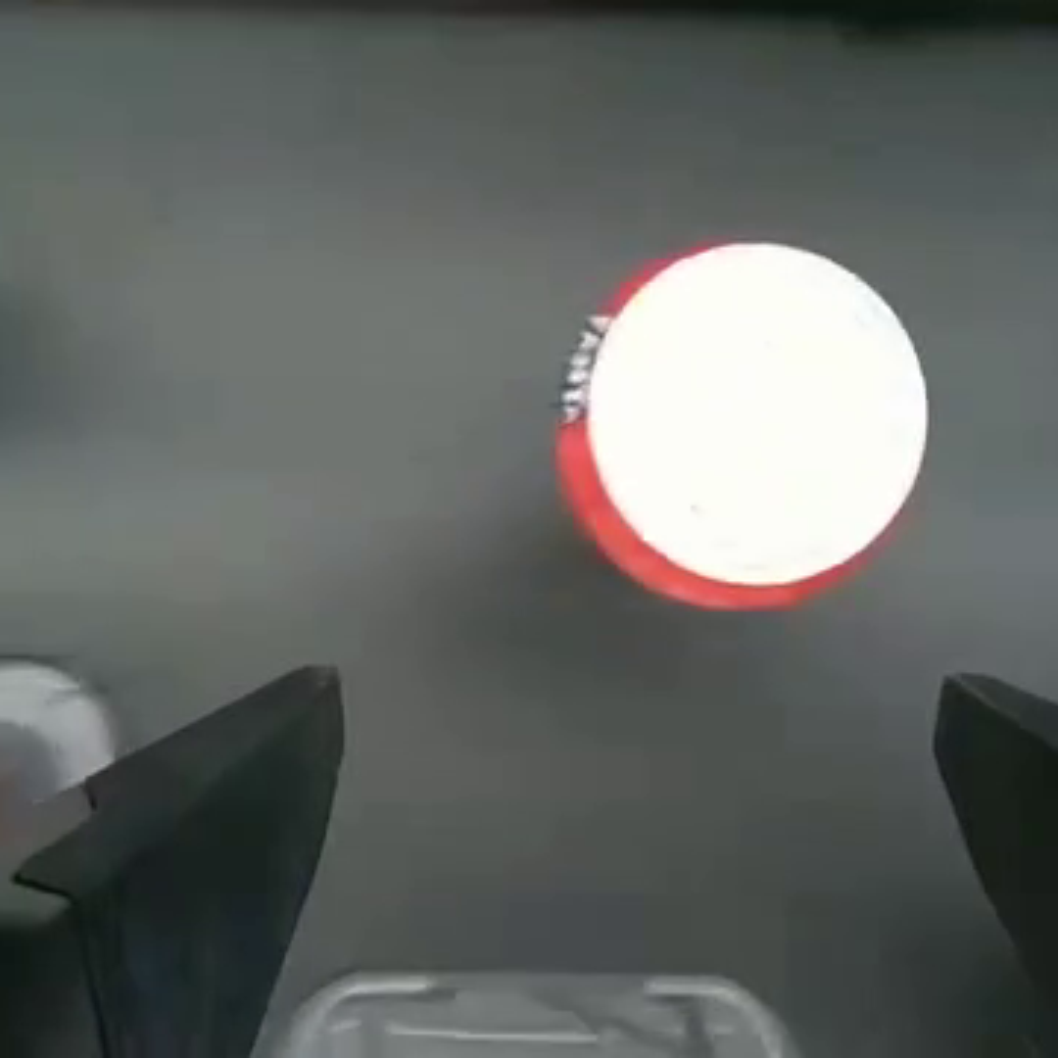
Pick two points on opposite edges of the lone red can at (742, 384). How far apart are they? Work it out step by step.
Real size ≈ 6.1 cm
Edges: (742, 245), (742, 609)
Apparent size = 609 − 245 = 364 px
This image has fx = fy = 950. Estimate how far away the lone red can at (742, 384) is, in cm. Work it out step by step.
Distance from the camera = focal length × real size / apparent size = 950 × 6.1 / 364 = 15.9 cm
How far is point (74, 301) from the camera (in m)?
0.276
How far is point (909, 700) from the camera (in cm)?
27.9
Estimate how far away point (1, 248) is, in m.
0.276
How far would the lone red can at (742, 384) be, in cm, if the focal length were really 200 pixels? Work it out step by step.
Distance from the camera = focal length × real size / apparent size = 200 × 6.1 / 364 = 3.4 cm
